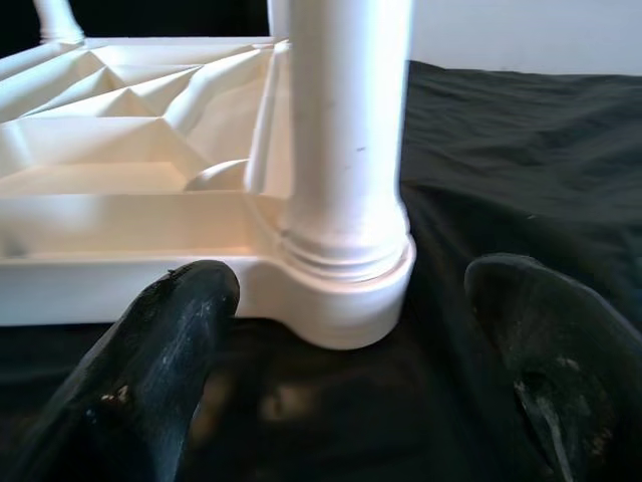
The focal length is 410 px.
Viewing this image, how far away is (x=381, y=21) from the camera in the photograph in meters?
0.10

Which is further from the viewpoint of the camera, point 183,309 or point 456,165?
point 456,165

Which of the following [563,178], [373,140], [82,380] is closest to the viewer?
[82,380]

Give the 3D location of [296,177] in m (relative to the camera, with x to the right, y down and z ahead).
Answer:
(-0.008, -0.019, 0.134)

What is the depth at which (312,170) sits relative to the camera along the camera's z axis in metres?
0.12

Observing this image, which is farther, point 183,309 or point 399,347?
point 399,347

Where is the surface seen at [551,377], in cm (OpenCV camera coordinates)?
(4.0, 2.5, 7.0)

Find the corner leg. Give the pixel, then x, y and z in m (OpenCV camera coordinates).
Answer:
(345, 152), at (0.007, -0.024, 0.118)

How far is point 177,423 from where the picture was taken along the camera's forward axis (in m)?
0.07

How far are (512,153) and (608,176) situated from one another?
0.239 ft

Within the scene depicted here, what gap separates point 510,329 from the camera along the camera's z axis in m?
0.08

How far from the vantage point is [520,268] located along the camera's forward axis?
8.2 centimetres

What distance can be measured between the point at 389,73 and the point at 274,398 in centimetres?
11.8

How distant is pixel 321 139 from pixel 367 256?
43mm

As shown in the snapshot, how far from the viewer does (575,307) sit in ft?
0.22

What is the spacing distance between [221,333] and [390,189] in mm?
73

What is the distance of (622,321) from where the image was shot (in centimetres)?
6.3

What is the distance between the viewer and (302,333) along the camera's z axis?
0.527 feet
